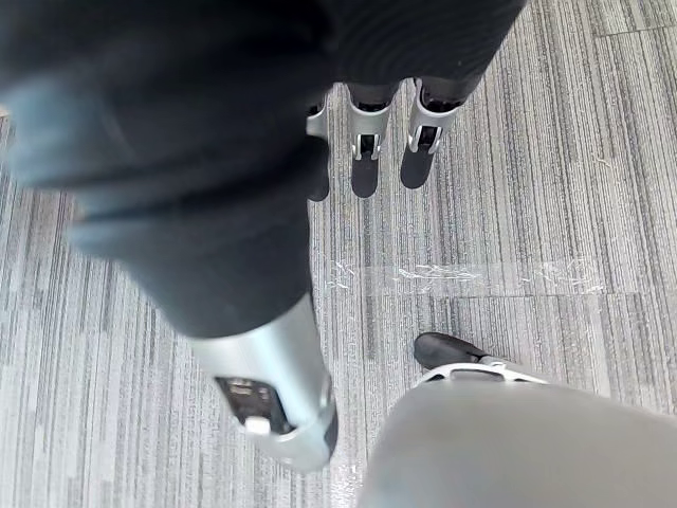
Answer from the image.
the spot at (433, 333) depth estimate:
563 mm
the spot at (61, 333) vs the spot at (617, 132) farther:
the spot at (61, 333)
the spot at (549, 227) camera range:
541 mm
the spot at (566, 53)-the spot at (470, 69) closer to camera:
the spot at (470, 69)
